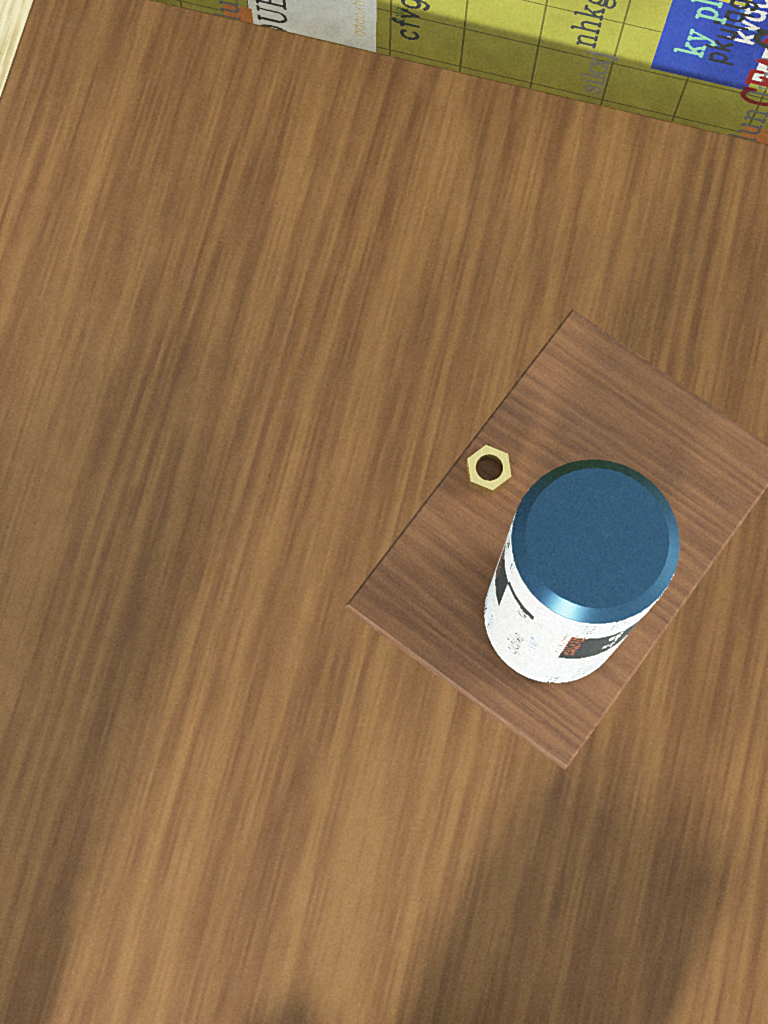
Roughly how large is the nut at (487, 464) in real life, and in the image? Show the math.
True size ~ 2.0 cm
Endpoints: (485, 445), (492, 494)
Apparent size = sqrt((492 - 485)**2 + (494 - 445)**2) = 49 px
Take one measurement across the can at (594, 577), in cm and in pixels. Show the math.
True size ~ 5.1 cm
Endpoints: (504, 546), (657, 599)
Apparent size = sqrt((657 - 504)**2 + (599 - 546)**2) = 162 px
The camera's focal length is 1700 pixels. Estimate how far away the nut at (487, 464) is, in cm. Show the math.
Depth = focal length * true size / apparent size = 1700 * 2.0 / 49 = 69.4 cm
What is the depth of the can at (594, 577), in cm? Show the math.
Depth = focal length * true size / apparent size = 1700 * 5.1 / 162 = 53.5 cm
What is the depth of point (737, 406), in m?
0.948
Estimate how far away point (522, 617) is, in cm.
56.5
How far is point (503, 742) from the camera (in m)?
0.902
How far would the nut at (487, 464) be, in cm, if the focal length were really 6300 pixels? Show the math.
Depth = focal length * true size / apparent size = 6300 * 2.0 / 49 = 257.1 cm
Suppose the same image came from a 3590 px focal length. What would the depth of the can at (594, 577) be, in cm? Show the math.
Depth = focal length * true size / apparent size = 3590 * 5.1 / 162 = 113.0 cm
